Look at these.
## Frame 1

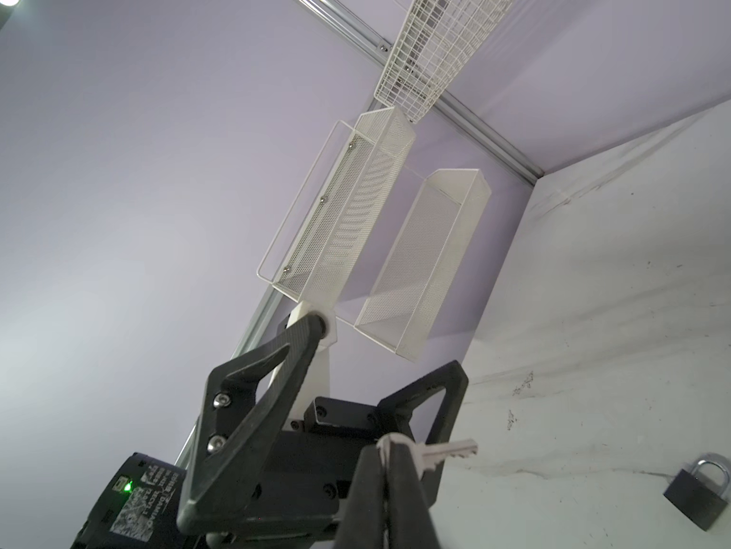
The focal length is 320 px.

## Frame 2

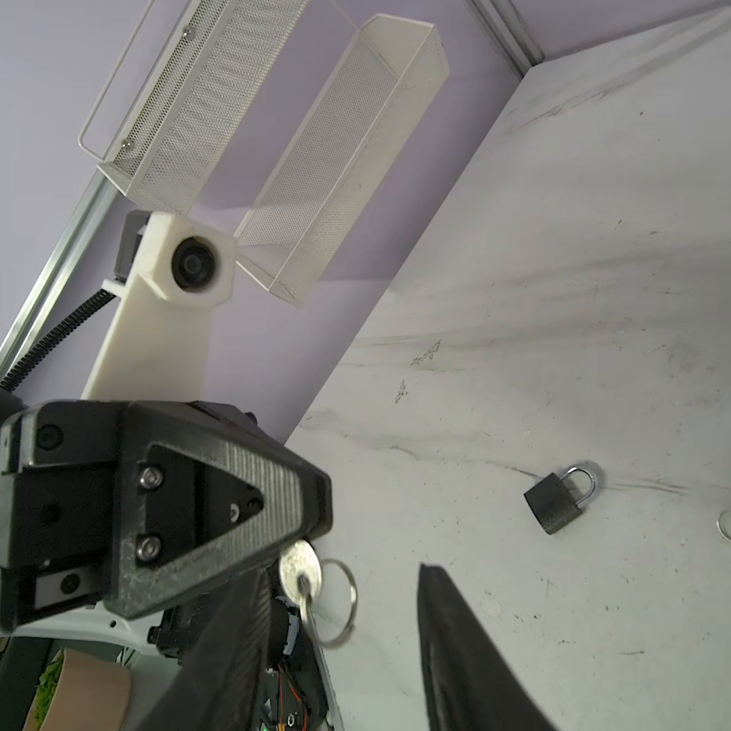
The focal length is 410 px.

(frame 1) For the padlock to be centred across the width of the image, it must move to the left.
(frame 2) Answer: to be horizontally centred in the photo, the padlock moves left.
